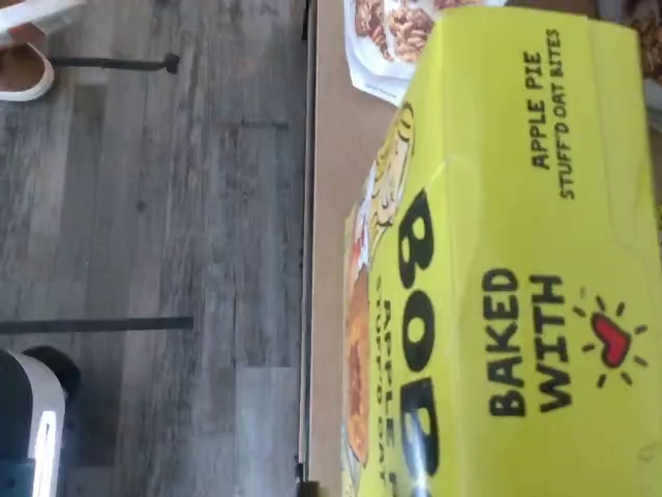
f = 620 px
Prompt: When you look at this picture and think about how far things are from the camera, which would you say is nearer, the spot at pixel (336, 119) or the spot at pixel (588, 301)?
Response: The spot at pixel (588, 301)

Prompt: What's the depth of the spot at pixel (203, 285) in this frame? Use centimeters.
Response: Approximately 100.8 centimetres

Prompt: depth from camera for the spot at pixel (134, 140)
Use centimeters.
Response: Approximately 107.2 centimetres

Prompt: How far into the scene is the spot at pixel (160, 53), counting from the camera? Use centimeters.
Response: Approximately 112.4 centimetres

